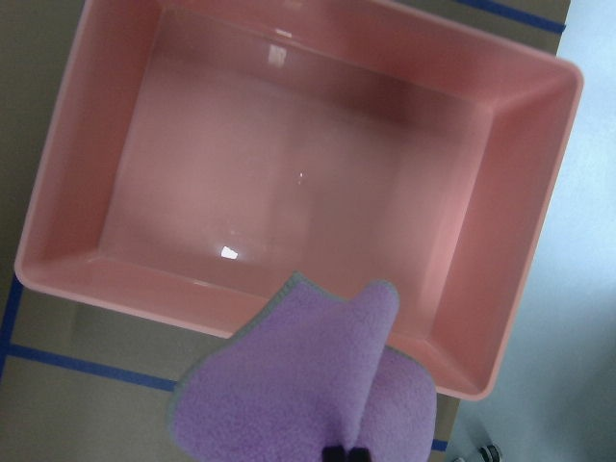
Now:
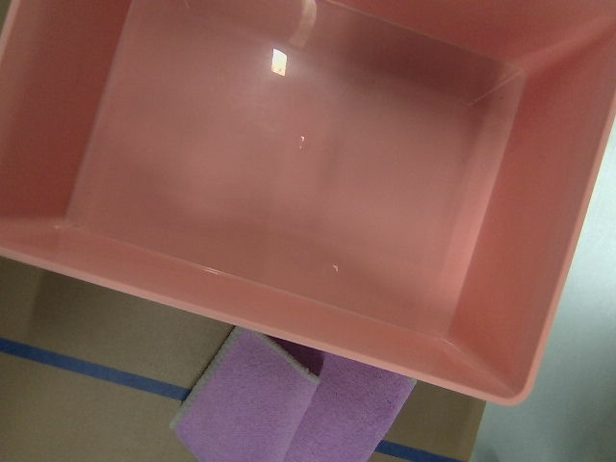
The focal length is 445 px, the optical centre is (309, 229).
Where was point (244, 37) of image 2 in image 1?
[248, 84]
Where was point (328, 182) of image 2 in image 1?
[324, 209]
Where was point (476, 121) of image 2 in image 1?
[452, 153]
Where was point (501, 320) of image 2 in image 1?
[472, 328]
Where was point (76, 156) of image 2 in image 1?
[105, 195]
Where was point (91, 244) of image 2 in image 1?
[123, 273]
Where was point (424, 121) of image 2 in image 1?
[407, 154]
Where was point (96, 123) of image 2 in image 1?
[121, 165]
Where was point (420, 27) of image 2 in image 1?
[401, 72]
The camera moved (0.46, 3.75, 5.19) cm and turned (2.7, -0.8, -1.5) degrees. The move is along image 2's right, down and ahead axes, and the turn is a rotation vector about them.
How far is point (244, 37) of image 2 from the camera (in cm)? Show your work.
In image 1: (248, 84)
Lens distortion: small
With the camera's turn undone = (248, 84) rotated by (-2.7, 0.8, 1.5) degrees = (259, 106)
Parallax in y = 106 − 37 = 69 px
Pixels from centre = 106 − 229 = -123 px
Depth = (focal length × move down − pixels from centre × move ahead) / parallax = (445 × 3.75 − (-123) × 5.19) / 69 = (1668.75 − (-638.37)) / 69 = 2307.12 / 69 = 33.4 cm
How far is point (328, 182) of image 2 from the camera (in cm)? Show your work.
In image 1: (324, 209)
Lens distortion: small
With the camera's turn undone = (324, 209) rotated by (-2.7, 0.8, 1.5) degrees = (330, 230)
Parallax in y = 230 − 182 = 48 px
Pixels from centre = 230 − 229 = 1 px
Depth = (focal length × move down − pixels from centre × move ahead) / parallax = (445 × 3.75 − 1 × 5.19) / 48 = (1668.75 − 5.19) / 48 = 1663.56 / 48 = 34.7 cm
